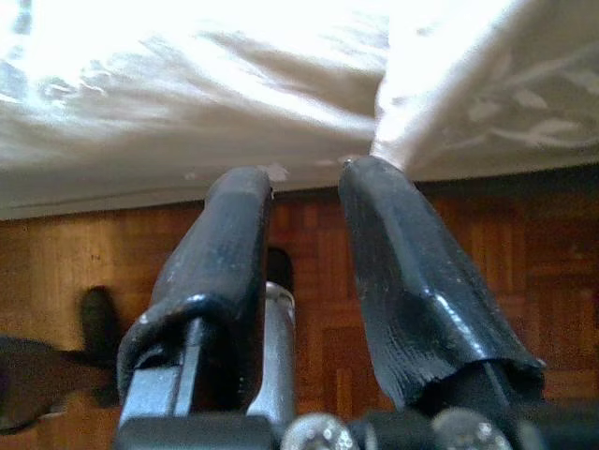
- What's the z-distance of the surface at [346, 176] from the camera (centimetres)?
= 9.3
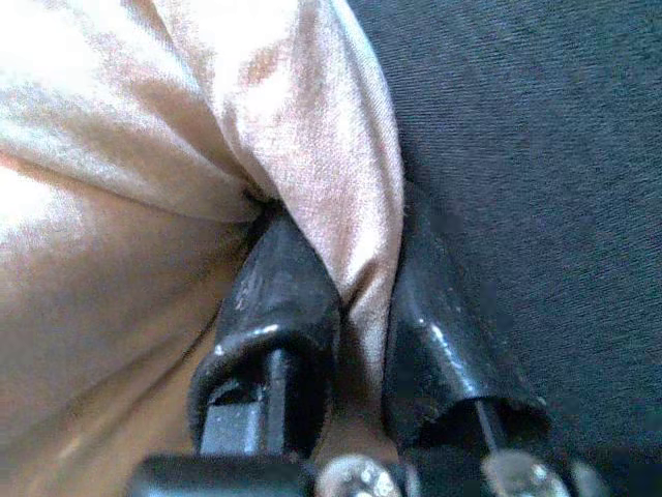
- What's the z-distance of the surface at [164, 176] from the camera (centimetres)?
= 6.4
